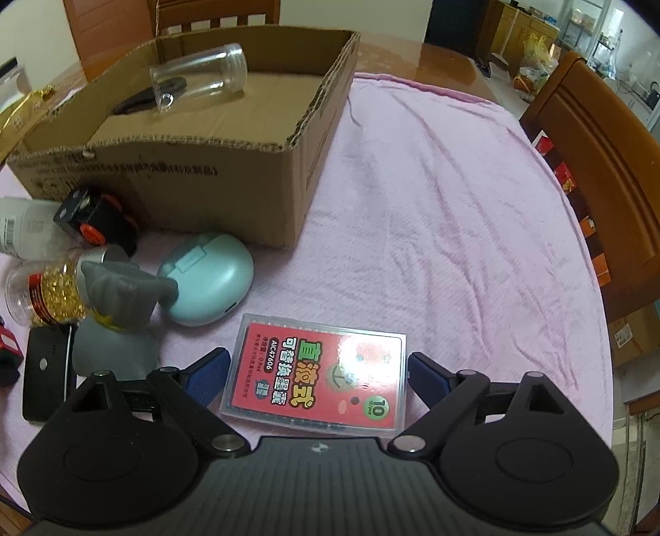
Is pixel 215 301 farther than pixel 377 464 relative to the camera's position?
Yes

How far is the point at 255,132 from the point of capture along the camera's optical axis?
218 millimetres

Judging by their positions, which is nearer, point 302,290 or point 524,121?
point 302,290

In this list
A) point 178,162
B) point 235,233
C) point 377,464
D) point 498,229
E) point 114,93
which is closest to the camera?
point 377,464

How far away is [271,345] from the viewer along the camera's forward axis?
0.437 ft

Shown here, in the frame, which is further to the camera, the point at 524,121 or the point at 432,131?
the point at 524,121

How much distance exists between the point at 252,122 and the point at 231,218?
0.121m

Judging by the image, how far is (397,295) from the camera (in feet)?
0.569

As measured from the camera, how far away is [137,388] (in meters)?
0.079

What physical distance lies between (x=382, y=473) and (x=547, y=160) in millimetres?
513

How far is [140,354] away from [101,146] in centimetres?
11.1

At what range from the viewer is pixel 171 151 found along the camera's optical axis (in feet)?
0.399

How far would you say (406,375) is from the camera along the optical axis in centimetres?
12.9

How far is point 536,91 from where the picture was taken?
2051 mm

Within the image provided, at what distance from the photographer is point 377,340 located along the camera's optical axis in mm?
135

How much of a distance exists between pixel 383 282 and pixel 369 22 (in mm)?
2034

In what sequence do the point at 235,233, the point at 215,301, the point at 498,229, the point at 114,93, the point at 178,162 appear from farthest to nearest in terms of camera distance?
the point at 114,93 → the point at 498,229 → the point at 235,233 → the point at 215,301 → the point at 178,162

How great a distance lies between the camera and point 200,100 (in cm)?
25.1

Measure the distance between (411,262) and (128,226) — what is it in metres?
0.181

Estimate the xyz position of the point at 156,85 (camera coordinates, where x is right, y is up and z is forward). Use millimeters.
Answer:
(-149, 182, 210)

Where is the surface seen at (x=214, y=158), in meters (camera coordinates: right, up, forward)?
(-0.047, 0.056, 0.123)

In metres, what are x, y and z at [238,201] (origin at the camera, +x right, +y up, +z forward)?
(-0.041, 0.041, 0.147)

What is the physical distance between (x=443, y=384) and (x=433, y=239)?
0.117 metres
